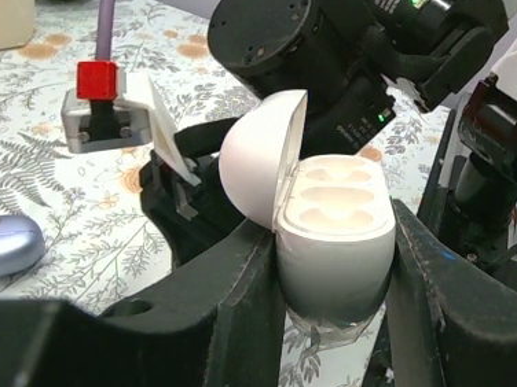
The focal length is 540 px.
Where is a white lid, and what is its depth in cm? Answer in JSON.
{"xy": [259, 159], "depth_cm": 10.8}
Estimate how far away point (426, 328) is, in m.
0.072
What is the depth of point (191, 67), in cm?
67.6
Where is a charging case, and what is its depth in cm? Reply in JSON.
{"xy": [326, 206], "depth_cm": 11.0}
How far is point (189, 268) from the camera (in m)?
0.093
